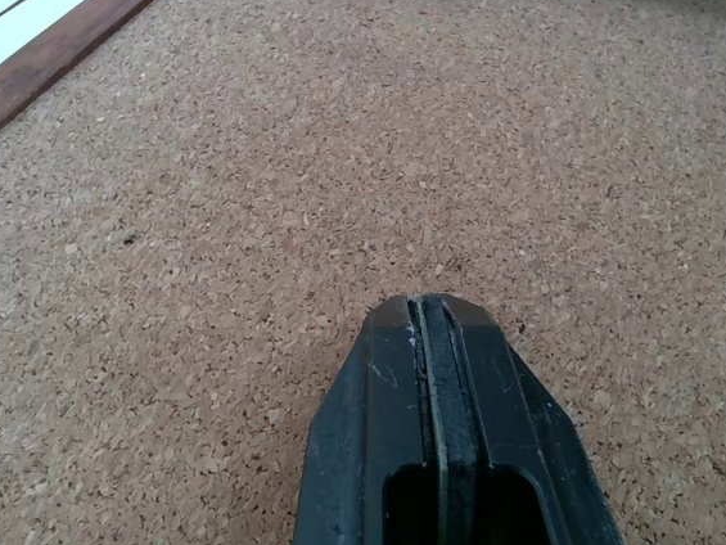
Q1. The spot at (17, 527) to the cork board at (221, 220), how far? Tell me briefly.
A1. Around 70 mm, point to point.

Q2. What's the depth to the cork board at (221, 220)? Tell me briefly.
A2. The cork board at (221, 220) sits about 120 mm away.

Q3. What's the distance to the spot at (17, 527) from the camera position? Tell me briefly.
A3. 85 mm, roughly.

Q4. Please tell me the depth of the spot at (172, 513) as seen from the camera. Tell me briefly.
A4. Looks like 86 mm.

Q5. what's the real distance the spot at (379, 188) to the spot at (279, 316)
Tell me briefly.
A5. About 42 mm.

Q6. How far into the scene is the spot at (541, 275), counting from the camera? Tell me briefly.
A6. The depth is 111 mm.

Q7. How far is the spot at (379, 188) from where the picture was taken? Tell me briefly.
A7. The spot at (379, 188) sits about 125 mm away.

Q8. From this vantage point, how far off is the spot at (279, 316)? Tell me briefly.
A8. Its depth is about 106 mm.

